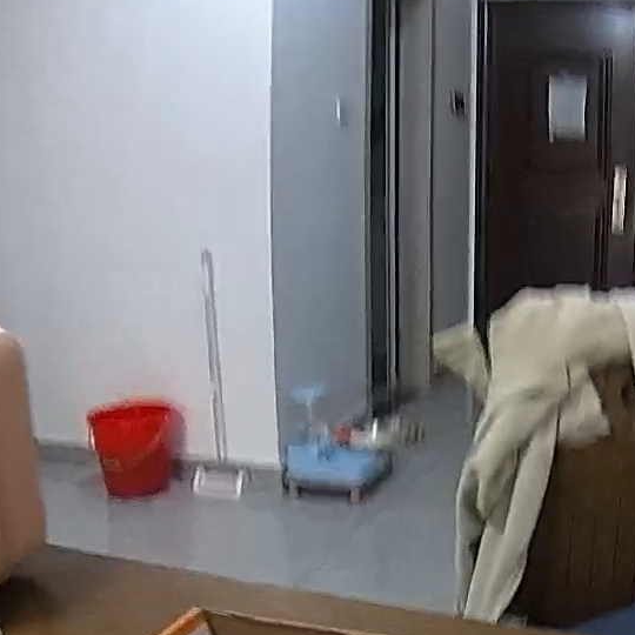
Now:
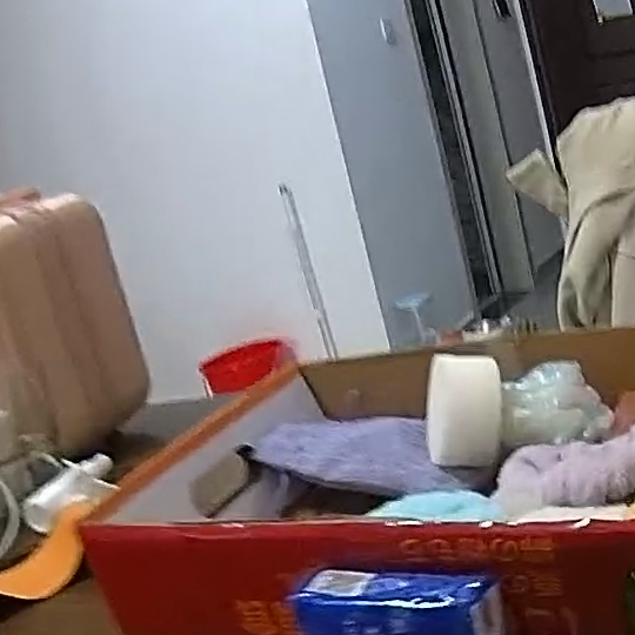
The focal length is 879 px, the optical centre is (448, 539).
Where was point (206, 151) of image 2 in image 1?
[138, 199]
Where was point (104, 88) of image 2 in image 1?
[53, 111]
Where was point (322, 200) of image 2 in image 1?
[241, 275]
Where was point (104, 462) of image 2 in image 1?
out of view
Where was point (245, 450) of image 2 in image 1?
out of view
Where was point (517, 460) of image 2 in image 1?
out of view
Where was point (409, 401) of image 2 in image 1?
out of view
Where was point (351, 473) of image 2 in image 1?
out of view
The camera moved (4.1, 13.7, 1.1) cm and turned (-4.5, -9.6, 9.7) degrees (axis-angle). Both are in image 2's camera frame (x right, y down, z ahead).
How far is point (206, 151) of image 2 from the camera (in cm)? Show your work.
Match in image 1: (138, 199)
Lens distortion: too large to triangulate
Estimated depth ≈ 282.8 cm
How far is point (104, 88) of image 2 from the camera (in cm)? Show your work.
Match in image 1: (53, 111)
Lens distortion: too large to triangulate
Estimated depth ≈ 282.5 cm
